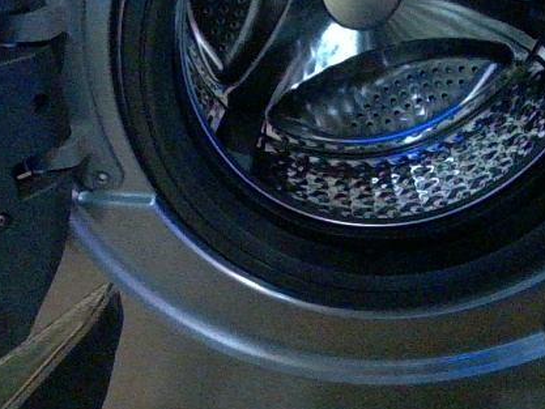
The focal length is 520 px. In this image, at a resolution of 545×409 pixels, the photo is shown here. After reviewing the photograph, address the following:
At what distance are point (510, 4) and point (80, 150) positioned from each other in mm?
625

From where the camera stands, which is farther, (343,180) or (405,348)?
(343,180)

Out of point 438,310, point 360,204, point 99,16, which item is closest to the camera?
point 99,16

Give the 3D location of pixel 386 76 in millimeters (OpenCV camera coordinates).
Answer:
(170, -191, 778)

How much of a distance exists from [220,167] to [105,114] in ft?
0.373

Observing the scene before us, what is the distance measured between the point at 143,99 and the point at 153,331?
20.7 cm

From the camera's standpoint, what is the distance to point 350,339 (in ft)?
1.466

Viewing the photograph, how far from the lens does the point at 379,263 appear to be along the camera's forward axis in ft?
1.492

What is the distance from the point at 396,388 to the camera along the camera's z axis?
1.525ft

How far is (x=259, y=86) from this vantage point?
78.9 cm

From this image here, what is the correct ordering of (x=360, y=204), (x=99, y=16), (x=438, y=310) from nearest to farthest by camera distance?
1. (x=99, y=16)
2. (x=438, y=310)
3. (x=360, y=204)

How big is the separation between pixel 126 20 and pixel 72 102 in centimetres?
6.5

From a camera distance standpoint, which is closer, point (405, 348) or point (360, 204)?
point (405, 348)

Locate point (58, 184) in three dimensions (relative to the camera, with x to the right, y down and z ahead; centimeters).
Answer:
(-13.9, -1.3, 34.1)

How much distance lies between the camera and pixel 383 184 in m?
0.729

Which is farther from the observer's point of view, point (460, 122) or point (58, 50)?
point (460, 122)

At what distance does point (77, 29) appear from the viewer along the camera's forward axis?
12.44 inches

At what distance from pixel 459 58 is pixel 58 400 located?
0.783 m

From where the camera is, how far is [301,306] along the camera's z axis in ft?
1.409

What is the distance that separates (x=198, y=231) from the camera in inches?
15.98

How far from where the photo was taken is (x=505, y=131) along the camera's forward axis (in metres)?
0.717

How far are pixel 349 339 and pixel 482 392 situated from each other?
134mm

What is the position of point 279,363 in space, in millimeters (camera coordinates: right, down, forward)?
(6, 139, 455)
